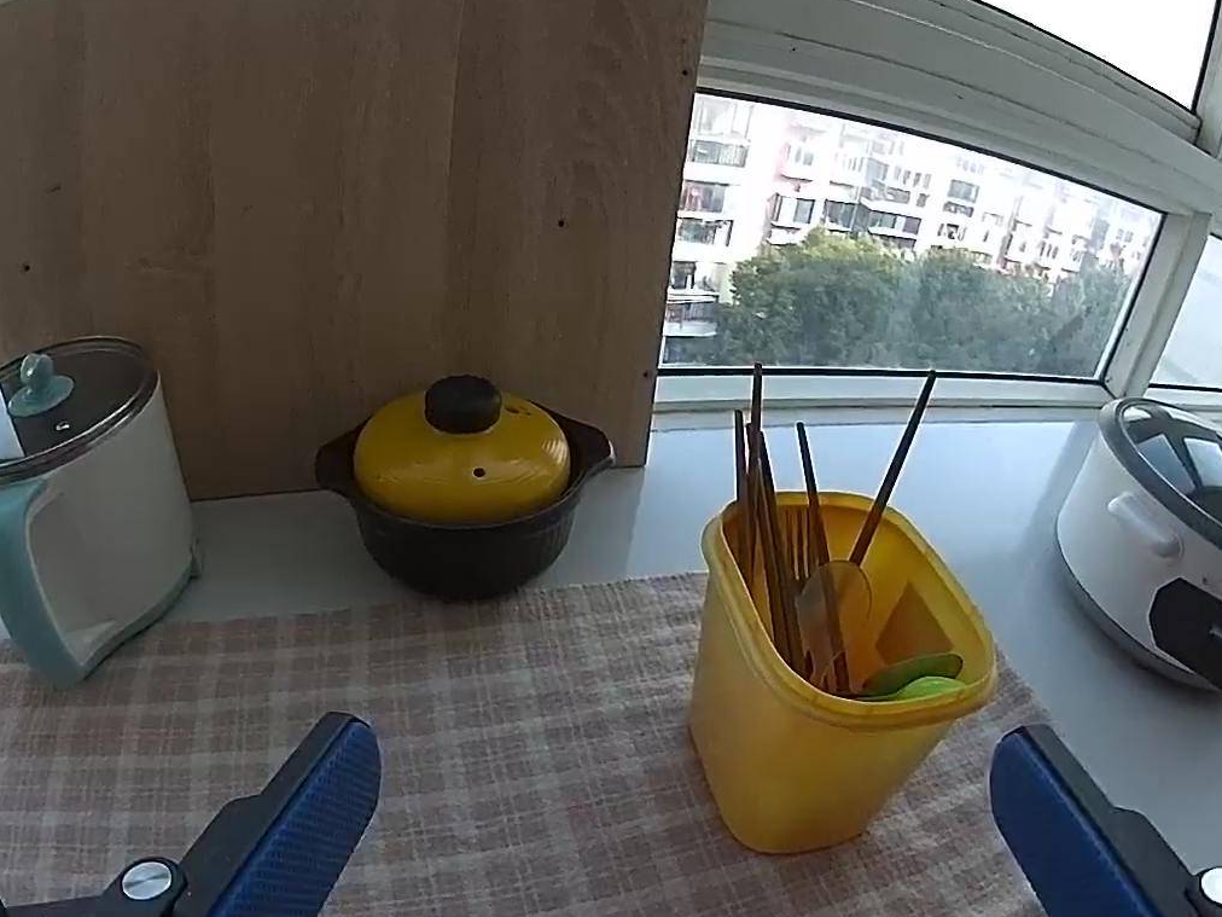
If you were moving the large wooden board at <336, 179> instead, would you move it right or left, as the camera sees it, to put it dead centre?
Right
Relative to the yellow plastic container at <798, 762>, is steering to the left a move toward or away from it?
Away from
